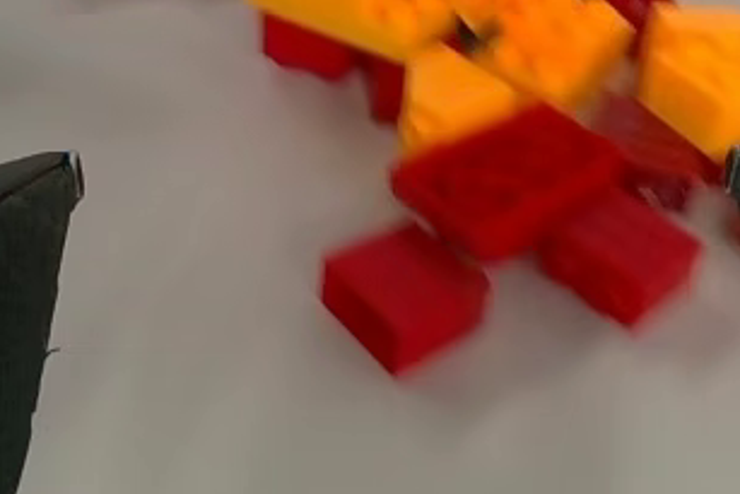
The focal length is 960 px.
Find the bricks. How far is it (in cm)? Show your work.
Location: (524, 68)
Opposite edges: (508, 11), (610, 76)
Apparent span = √((610 − 508)² + (76 − 11)²) = 121 px
True span ≈ 3.9 cm
Depth = focal length × true span ÷ apparent span = 960 × 3.9 ÷ 121 = 30.9 cm
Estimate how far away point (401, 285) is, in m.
0.22
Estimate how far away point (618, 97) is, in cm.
29.7
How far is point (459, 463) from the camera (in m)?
0.20
